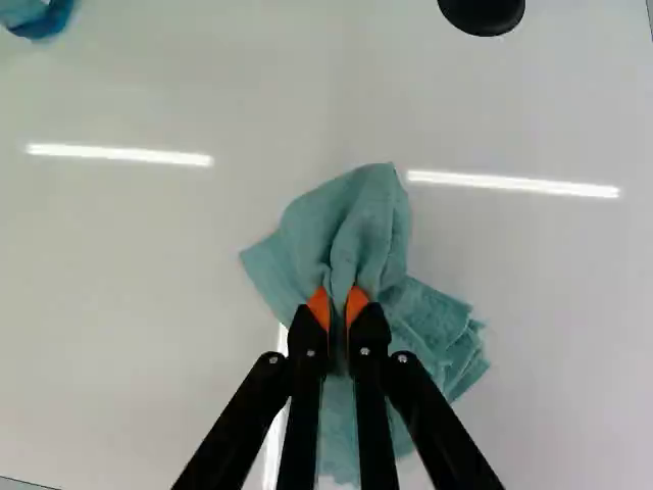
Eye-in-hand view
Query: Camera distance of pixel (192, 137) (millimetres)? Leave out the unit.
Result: 217
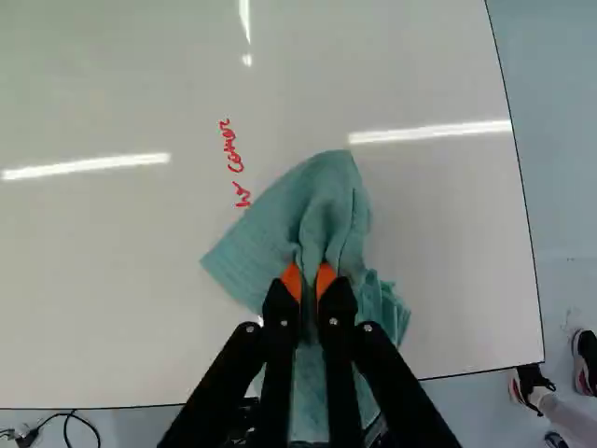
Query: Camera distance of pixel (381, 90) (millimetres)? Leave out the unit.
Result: 219
